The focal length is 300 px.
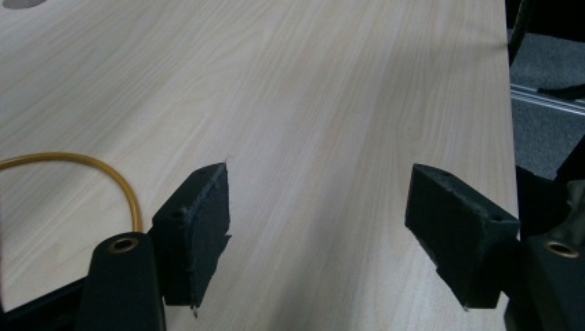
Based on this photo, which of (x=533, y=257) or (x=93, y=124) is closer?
(x=533, y=257)

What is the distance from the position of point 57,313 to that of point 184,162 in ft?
0.519

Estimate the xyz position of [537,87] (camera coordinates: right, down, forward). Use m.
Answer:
(1.030, -0.330, 1.250)

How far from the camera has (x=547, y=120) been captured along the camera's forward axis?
1143 millimetres

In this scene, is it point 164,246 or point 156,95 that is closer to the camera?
point 164,246

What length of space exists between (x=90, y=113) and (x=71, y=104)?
0.076 feet

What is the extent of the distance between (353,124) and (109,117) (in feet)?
0.633

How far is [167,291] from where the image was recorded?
74 mm

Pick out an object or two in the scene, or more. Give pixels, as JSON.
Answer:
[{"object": "yellow cord", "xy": [105, 168]}]

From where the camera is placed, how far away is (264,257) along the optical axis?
0.575 ft

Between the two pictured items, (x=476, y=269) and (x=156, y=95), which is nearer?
(x=476, y=269)

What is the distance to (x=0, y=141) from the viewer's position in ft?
0.727

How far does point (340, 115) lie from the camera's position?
0.241 meters

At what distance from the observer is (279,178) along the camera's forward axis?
0.676 ft

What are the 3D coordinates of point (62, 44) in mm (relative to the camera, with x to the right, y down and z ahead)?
(-225, -118, 291)

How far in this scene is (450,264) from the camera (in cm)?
8.1

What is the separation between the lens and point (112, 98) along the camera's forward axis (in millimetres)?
248

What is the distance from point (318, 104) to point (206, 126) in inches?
3.59
